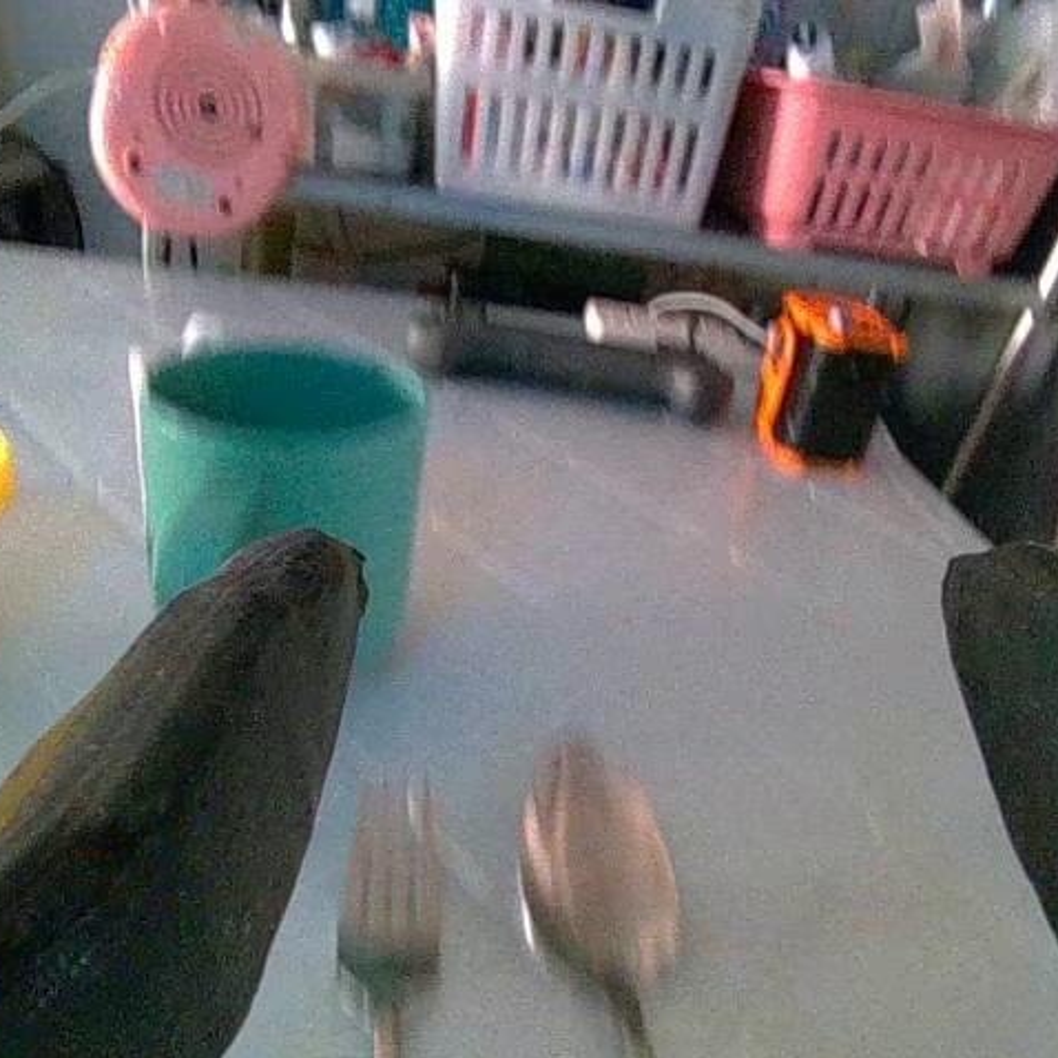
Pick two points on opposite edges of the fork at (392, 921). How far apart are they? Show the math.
Real size: about 2.2 cm
Opposite edges: (339, 921), (439, 921)
Size in the image = 439 - 339 = 100 px
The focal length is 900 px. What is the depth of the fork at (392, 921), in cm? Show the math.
Distance = focal length * real size / size in the image = 900 * 2.2 / 100 = 19.8 cm
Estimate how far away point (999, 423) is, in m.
0.772
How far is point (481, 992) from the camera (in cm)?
19.0
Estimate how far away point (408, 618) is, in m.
0.309
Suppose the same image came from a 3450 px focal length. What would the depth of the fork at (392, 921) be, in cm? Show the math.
Distance = focal length * real size / size in the image = 3450 * 2.2 / 100 = 75.9 cm
